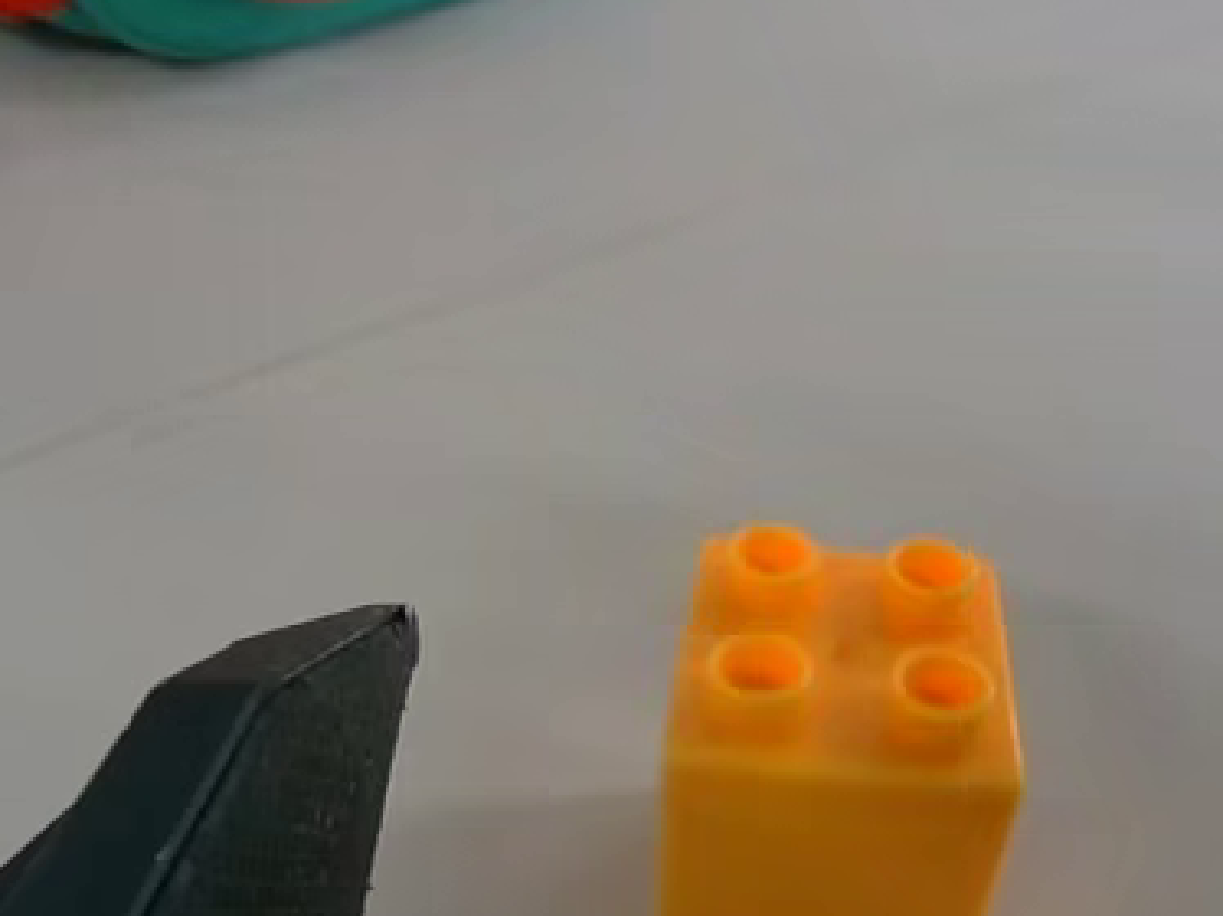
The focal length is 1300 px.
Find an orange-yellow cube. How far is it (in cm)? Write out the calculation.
Location: (842, 737)
Edges: (666, 762), (1022, 792)
Apparent size = √((1022 - 666)² + (792 - 762)²) = 357 px
Actual size ≈ 3.0 cm
Depth = focal length · actual size / apparent size = 1300 · 3.0 / 357 = 10.9 cm
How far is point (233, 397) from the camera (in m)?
0.21
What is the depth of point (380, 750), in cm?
9.3
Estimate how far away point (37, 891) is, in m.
0.06
